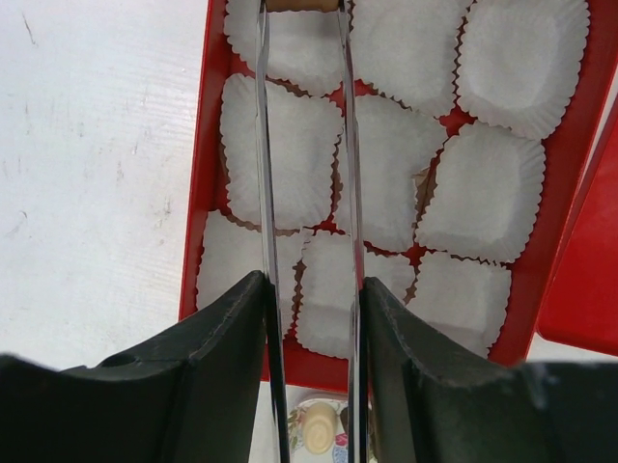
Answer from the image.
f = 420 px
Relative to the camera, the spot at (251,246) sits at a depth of 27 centimeters.
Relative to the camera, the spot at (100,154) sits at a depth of 28 centimeters.
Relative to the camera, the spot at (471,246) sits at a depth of 26 centimeters.
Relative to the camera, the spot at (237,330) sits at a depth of 10 centimeters.
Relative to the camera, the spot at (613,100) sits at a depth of 25 centimeters.
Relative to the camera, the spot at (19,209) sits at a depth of 29 centimeters.
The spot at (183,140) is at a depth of 27 centimeters.
